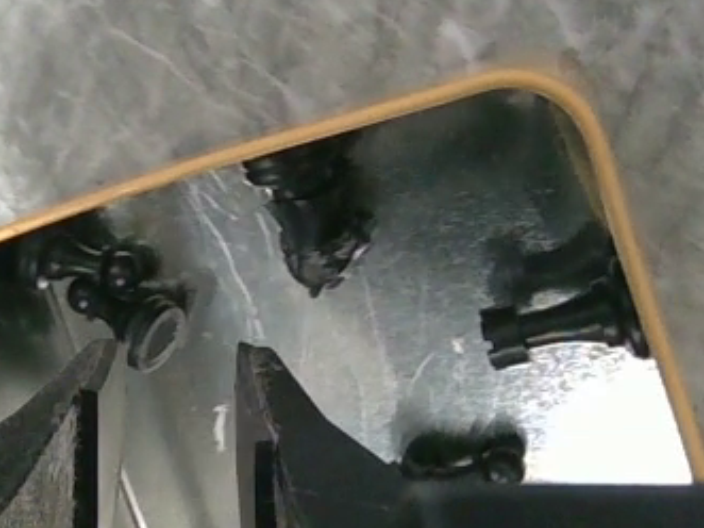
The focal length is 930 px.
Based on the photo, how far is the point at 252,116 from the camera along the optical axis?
0.577ft

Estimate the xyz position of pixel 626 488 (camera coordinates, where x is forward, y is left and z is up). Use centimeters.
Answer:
(3.7, -1.0, -0.8)

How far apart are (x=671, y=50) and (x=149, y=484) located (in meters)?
0.136

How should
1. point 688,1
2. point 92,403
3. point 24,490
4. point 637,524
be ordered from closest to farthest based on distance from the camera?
point 637,524 → point 24,490 → point 92,403 → point 688,1

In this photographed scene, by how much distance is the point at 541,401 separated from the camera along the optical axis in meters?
0.177

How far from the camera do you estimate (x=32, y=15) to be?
181 millimetres

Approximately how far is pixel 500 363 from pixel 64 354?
94 millimetres

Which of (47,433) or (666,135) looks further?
(666,135)

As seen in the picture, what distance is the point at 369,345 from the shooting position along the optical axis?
18.2cm

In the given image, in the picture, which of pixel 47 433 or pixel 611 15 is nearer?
pixel 47 433

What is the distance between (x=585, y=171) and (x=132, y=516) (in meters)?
0.123

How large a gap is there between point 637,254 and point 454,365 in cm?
3.9

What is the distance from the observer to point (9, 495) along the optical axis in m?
0.084

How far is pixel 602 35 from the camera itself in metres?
0.159

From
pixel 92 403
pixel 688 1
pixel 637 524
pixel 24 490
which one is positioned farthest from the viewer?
pixel 688 1

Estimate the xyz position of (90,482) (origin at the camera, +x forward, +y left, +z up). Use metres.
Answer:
(0.123, 0.036, -0.030)

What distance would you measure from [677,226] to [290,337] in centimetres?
7.3

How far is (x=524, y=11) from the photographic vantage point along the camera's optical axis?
0.527ft

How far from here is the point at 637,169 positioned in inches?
6.42

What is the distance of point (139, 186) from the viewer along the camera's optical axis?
0.180 meters

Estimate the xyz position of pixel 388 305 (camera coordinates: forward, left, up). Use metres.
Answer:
(0.179, -0.006, -0.008)

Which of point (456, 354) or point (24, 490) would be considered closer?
point (24, 490)

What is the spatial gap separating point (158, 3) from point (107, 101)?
0.074ft
